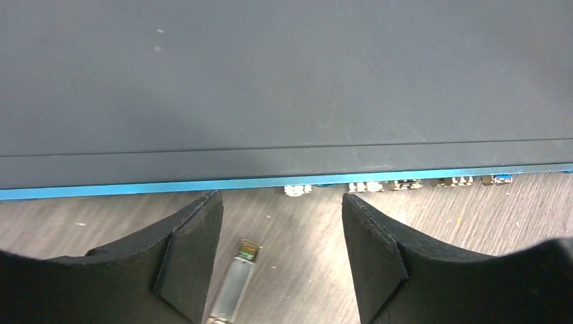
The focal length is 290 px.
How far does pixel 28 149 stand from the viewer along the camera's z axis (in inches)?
5.40

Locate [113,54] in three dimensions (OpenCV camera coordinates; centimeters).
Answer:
(-9.0, -5.7, 15.0)

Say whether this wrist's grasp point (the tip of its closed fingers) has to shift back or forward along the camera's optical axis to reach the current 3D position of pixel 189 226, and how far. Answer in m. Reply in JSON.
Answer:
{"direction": "back", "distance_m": 0.051}

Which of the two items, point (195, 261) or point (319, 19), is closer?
point (195, 261)

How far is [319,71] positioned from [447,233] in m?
0.150

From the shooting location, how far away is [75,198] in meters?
0.175

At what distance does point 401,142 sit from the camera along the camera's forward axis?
0.168 meters

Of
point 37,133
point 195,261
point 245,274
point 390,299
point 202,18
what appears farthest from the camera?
point 245,274

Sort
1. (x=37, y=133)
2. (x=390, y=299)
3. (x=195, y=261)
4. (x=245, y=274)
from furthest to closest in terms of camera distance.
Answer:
(x=245, y=274) > (x=37, y=133) > (x=195, y=261) > (x=390, y=299)

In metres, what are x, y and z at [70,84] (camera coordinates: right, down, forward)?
(-0.108, -0.040, 0.144)

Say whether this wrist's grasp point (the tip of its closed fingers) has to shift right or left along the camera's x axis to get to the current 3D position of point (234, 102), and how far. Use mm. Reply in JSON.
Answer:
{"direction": "left", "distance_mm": 25}

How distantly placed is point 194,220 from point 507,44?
22.5cm

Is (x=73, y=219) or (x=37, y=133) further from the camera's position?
(x=73, y=219)

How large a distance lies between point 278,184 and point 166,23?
0.351 ft

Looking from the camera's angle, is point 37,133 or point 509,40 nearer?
point 37,133

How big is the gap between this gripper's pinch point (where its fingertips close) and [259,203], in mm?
47

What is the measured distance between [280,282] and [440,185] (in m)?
0.135

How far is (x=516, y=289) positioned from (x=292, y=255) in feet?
0.518

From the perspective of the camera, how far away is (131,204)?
17.9 cm

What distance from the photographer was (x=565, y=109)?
0.191 metres

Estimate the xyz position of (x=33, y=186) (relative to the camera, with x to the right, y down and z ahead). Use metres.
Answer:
(-0.118, 0.011, 0.134)

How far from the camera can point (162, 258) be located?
0.078 meters

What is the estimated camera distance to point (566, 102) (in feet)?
0.629

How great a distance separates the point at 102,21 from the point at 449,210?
251 millimetres

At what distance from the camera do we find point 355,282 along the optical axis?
0.124m

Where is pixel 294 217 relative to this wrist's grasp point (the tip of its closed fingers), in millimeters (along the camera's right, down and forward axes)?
(8, 18, 46)

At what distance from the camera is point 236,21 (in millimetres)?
165
